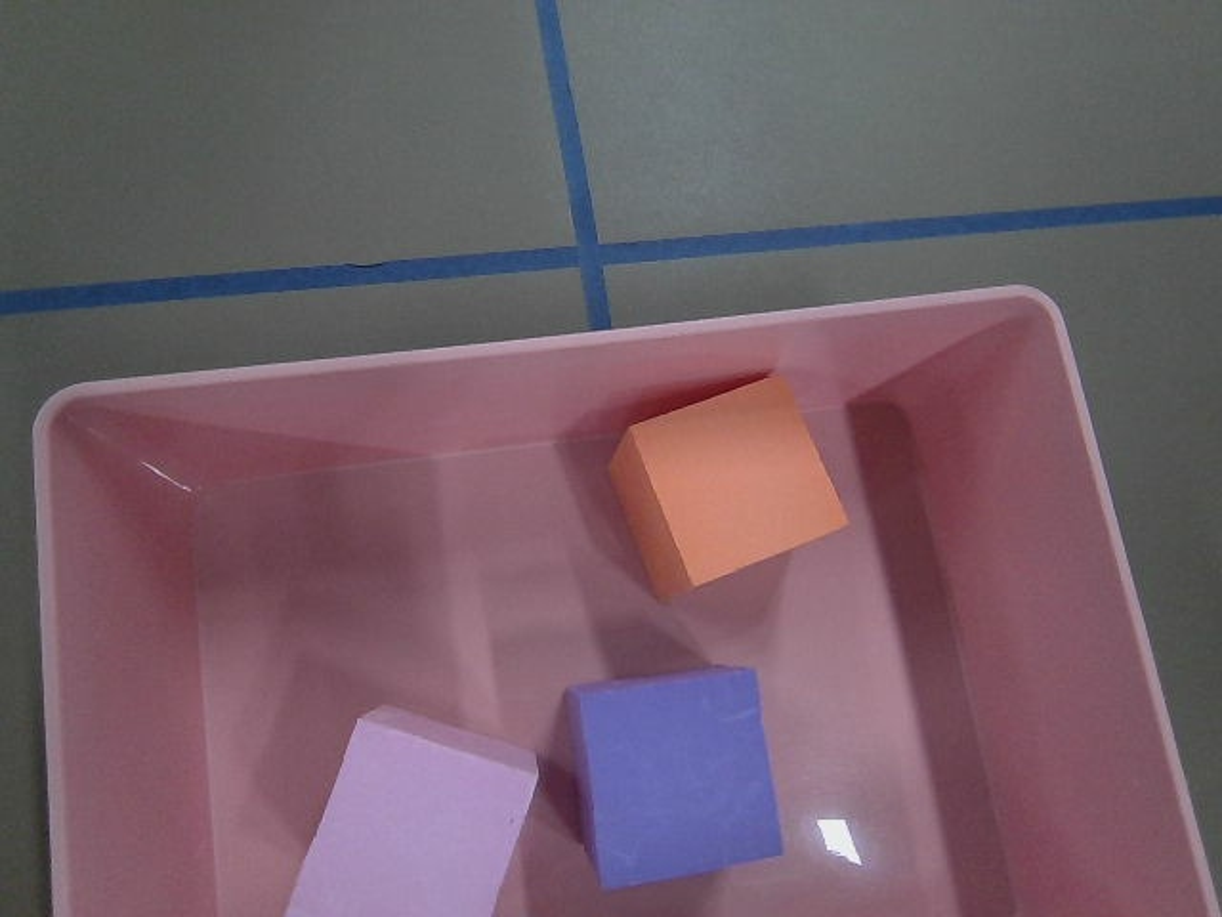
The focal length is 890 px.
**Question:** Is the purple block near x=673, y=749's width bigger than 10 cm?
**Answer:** no

